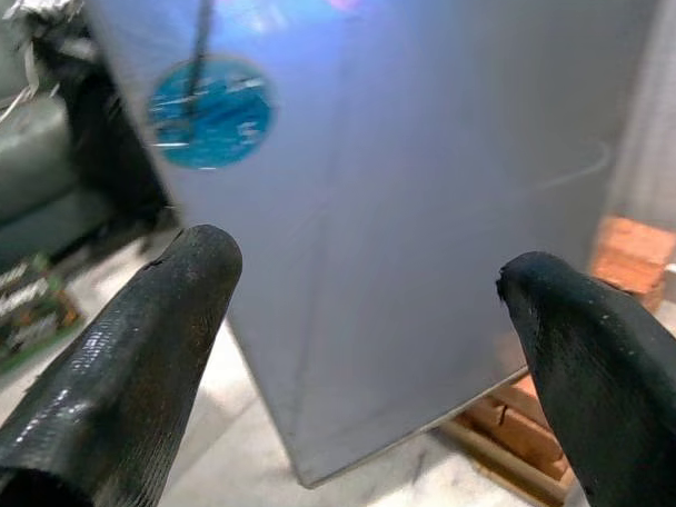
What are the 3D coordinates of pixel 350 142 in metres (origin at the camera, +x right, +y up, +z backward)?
(0.009, 0.079, -0.316)

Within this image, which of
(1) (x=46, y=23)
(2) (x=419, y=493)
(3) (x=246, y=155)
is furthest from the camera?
(1) (x=46, y=23)

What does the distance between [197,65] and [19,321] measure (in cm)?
120.7

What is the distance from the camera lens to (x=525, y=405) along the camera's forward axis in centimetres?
68.1

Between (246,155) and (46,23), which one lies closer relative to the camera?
(246,155)

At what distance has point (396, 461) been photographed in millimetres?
828

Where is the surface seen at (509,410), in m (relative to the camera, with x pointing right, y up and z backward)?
(0.272, -0.249, -0.706)

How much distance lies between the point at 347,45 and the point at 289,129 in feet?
0.211

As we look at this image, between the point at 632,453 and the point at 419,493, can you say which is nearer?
the point at 632,453

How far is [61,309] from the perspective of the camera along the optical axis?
3.960 feet

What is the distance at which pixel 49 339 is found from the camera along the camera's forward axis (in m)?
1.211

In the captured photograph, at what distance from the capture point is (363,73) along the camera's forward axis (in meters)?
0.294

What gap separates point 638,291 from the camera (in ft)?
2.600

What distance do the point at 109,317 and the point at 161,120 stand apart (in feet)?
0.703

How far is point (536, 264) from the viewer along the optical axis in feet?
0.304

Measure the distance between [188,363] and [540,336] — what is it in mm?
65

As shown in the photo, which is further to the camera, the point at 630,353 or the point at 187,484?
the point at 187,484

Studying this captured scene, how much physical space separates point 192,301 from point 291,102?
0.230 meters

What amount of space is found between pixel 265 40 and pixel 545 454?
72.0cm

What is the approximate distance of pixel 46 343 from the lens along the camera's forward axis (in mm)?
1207

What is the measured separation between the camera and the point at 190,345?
0.076 meters

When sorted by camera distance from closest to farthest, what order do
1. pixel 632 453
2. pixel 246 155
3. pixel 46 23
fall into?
pixel 632 453 → pixel 246 155 → pixel 46 23

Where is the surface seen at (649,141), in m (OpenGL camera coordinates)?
(0.607, 0.218, -0.864)
